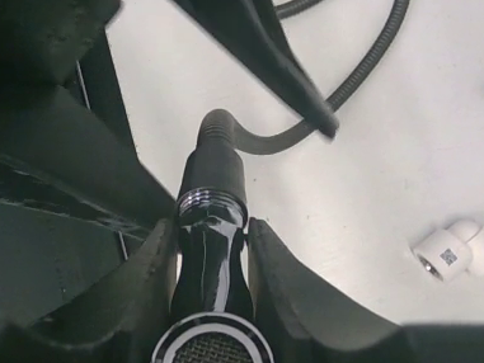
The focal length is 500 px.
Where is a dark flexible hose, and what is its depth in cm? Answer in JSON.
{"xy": [266, 146], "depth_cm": 45.3}
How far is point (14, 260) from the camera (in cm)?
45.6
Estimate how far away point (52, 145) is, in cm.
14.3
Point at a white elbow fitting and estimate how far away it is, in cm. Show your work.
Location: (459, 248)
Edge pixels: (442, 230), (478, 276)
Size in the image = √((478 - 442)² + (276 - 230)²) = 58 px
Actual size ≈ 4.7 cm
Distance from the camera = focal length × actual size / size in the image = 500 × 4.7 / 58 = 40.5 cm
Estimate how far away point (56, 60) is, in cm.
15.9
